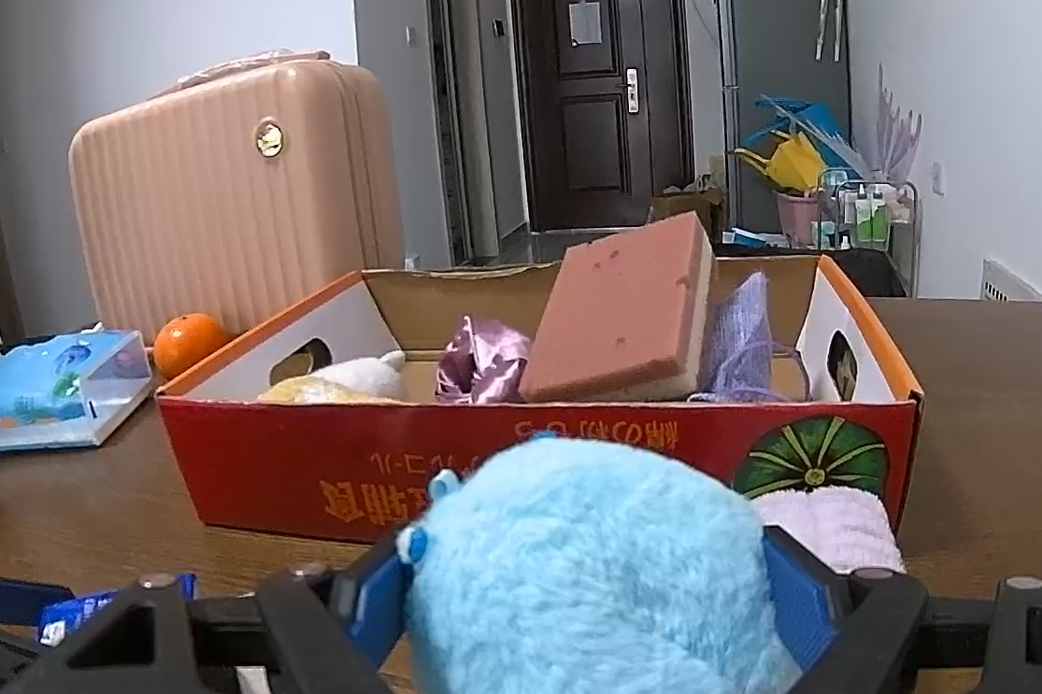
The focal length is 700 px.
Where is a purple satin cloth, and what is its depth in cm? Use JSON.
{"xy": [478, 342], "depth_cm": 35.9}
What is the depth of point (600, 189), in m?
4.686
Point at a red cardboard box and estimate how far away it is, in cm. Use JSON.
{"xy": [344, 473], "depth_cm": 26.9}
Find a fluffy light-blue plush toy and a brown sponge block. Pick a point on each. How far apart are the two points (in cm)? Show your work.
Fluffy light-blue plush toy: at (588, 582), depth ≈ 10.6 cm
Brown sponge block: at (629, 300), depth ≈ 28.6 cm
Gap in the image plane ≈ 6.5 cm
Depth gap = 28.6 − 10.6 = 18.0 cm
Distance = √(gap in the image plane² + depth gap²) = √(6.5² + 18.0²) = 19.1 cm
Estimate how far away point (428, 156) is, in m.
3.251
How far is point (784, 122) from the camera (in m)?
2.523
